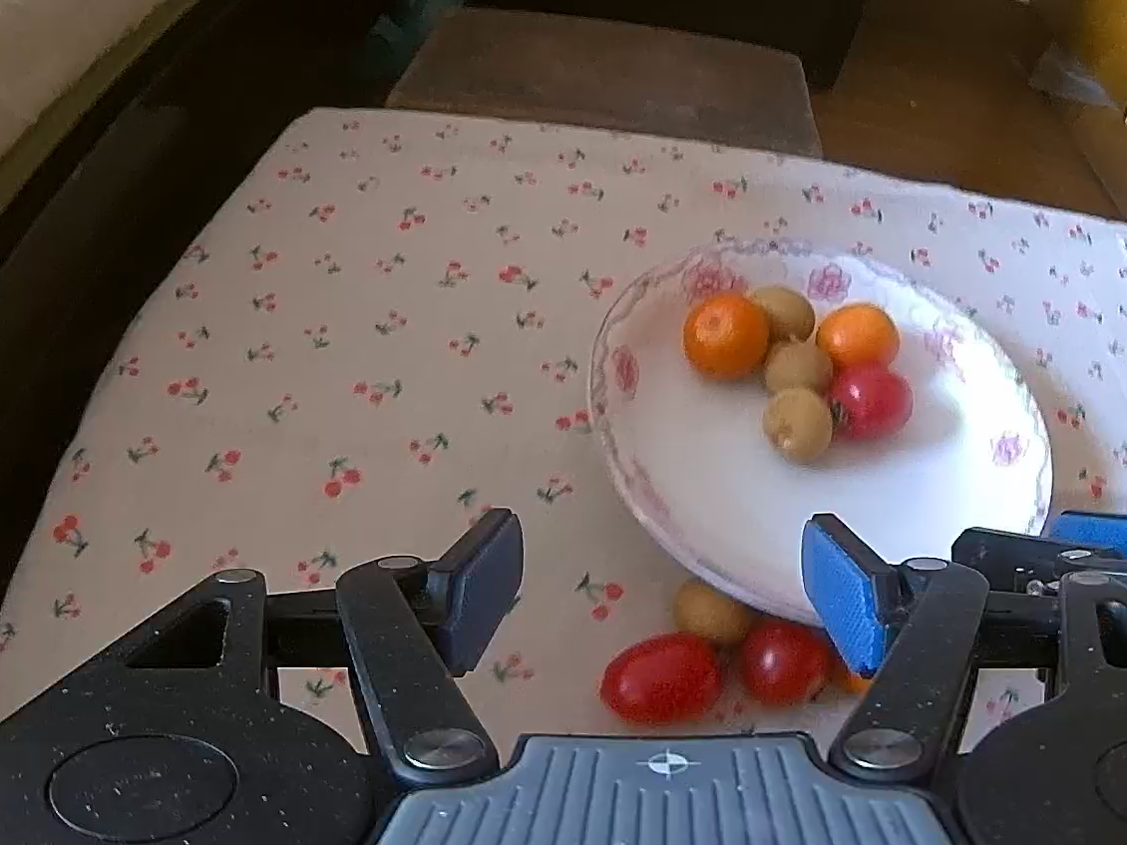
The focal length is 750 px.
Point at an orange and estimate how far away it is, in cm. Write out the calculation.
Location: (721, 336)
Endpoints: (682, 336), (768, 336)
Size in pixels = 768 − 682 = 86 px
Physical size ≈ 3.4 cm
Depth = focal length × physical size / size in pixels = 750 × 3.4 / 86 = 29.7 cm
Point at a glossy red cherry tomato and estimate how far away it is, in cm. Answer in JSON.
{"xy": [782, 660], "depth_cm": 21.5}
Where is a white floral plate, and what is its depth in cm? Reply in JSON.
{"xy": [694, 467], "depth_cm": 27.4}
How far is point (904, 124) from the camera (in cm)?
102.0
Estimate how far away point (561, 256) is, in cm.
35.4
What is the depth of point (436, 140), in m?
0.399
